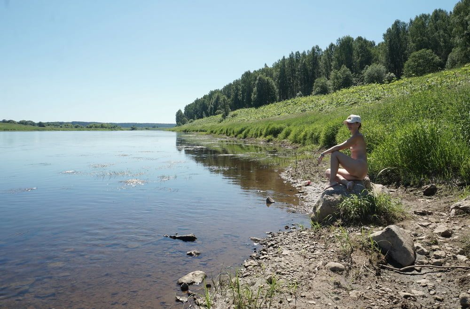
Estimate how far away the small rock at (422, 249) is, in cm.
498.4
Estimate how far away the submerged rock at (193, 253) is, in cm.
635.2
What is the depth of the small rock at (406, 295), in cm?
400.8
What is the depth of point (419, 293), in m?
4.03
